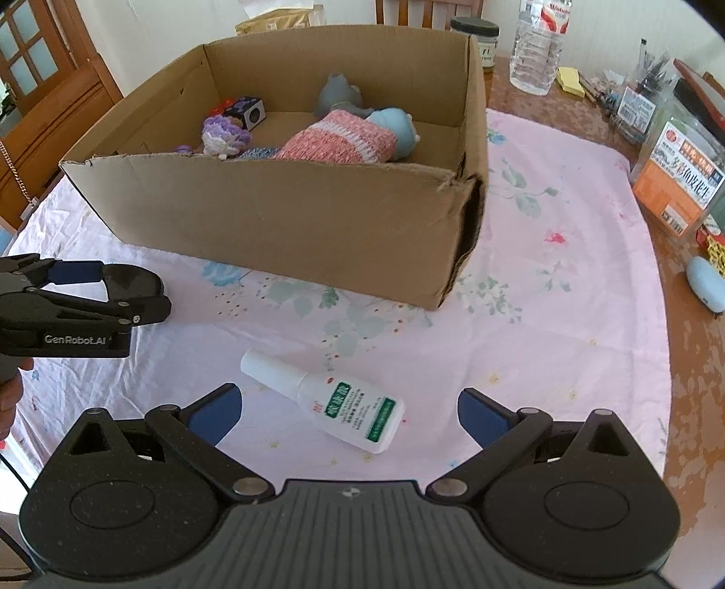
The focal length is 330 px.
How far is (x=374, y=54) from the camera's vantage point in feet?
0.788

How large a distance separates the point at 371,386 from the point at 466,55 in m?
0.275

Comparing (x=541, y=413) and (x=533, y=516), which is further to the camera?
(x=541, y=413)

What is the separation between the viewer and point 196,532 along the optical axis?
0.041 m

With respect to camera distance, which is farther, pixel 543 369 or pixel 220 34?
pixel 220 34

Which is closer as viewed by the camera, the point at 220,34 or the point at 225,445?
the point at 225,445

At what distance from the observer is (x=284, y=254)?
0.624 ft

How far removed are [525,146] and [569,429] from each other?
0.302 meters

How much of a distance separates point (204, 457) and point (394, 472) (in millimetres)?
123

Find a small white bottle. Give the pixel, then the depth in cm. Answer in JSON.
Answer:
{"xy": [324, 400], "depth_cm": 16.5}

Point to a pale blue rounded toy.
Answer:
[395, 131]

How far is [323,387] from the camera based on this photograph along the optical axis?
16.8cm

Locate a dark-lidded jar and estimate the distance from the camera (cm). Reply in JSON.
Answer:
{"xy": [476, 38], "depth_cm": 19.2}

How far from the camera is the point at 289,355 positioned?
19.7 cm

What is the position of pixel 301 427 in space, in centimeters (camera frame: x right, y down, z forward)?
(-2.7, 6.3, 17.6)

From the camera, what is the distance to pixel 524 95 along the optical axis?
336 millimetres

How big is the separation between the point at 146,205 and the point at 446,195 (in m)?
0.182

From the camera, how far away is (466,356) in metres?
0.186

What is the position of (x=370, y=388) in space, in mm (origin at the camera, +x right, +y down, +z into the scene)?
(10, 39, 168)

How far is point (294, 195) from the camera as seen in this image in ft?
0.456

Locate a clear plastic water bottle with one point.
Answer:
(536,45)
